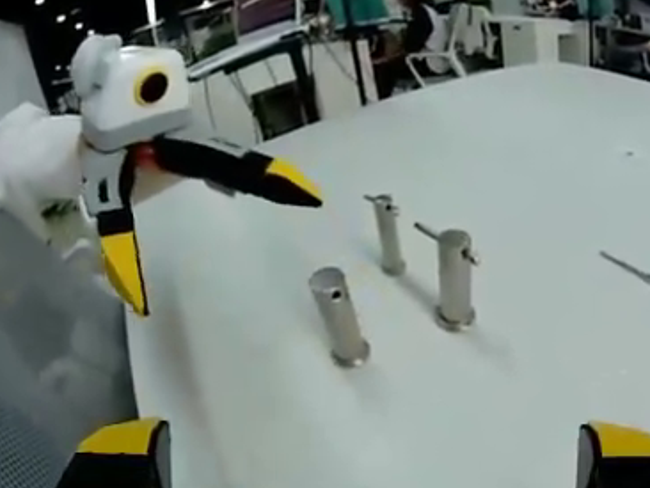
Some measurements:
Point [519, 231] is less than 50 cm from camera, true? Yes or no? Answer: Yes
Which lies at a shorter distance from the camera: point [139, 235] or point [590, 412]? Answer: point [590, 412]
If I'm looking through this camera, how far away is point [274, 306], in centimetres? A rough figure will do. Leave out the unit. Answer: 29
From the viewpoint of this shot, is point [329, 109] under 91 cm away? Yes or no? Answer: No
